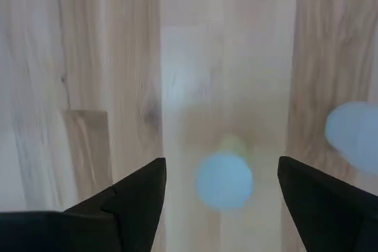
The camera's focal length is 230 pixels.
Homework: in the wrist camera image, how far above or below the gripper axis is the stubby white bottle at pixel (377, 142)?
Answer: up by 1.8cm
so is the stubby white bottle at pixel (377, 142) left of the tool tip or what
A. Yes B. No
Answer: B
